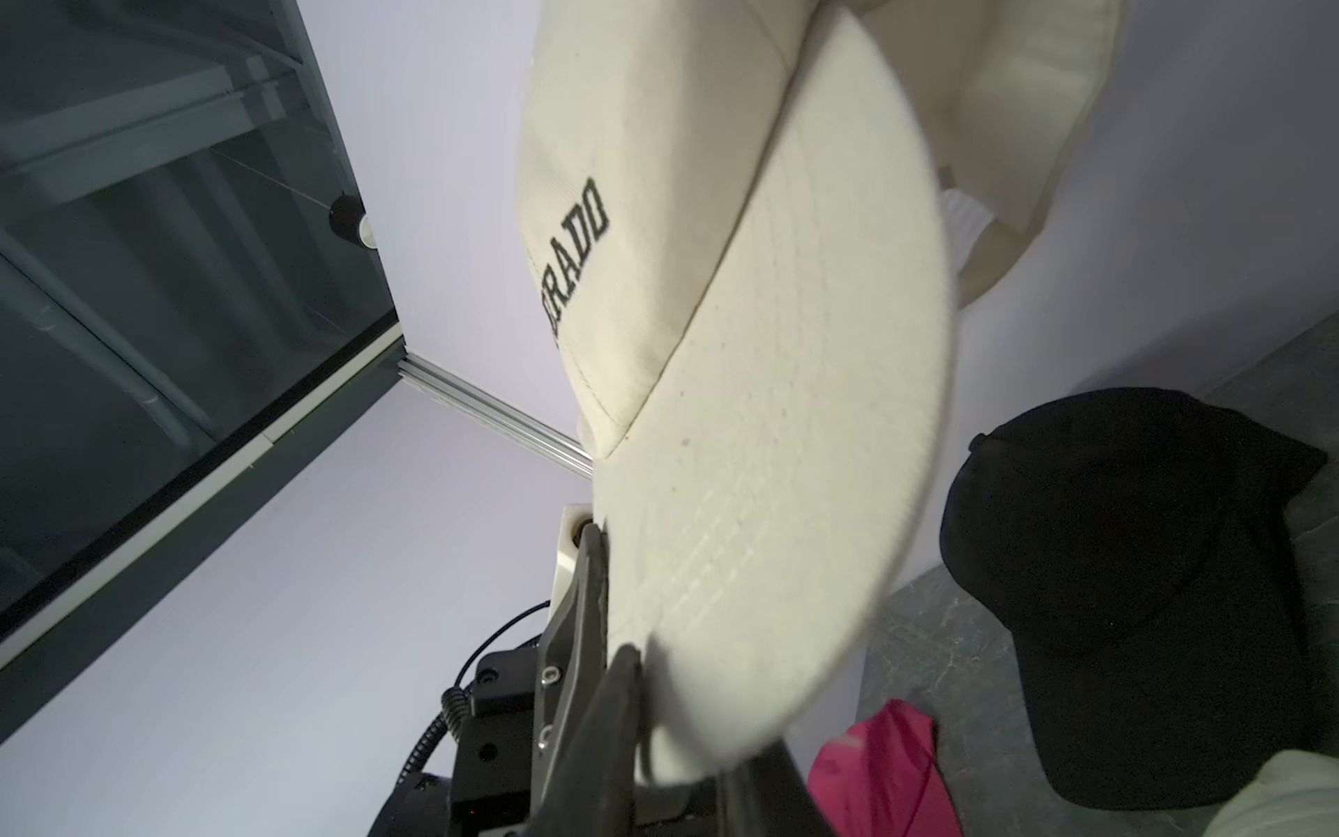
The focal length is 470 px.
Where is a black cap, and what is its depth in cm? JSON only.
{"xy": [1113, 533], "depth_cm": 27.6}
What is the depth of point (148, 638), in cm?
63.0
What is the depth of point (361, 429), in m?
0.847
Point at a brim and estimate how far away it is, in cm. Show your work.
Position in the image: (764, 475)
Opposite edges: (649, 713), (925, 151)
Size in pixels = sqrt((925 - 649)^2 + (713 - 151)^2) = 626 px
Actual size ≈ 9.0 cm
Distance = focal length * actual size / size in pixels = 470 * 9.0 / 626 = 6.8 cm
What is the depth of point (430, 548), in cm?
73.8
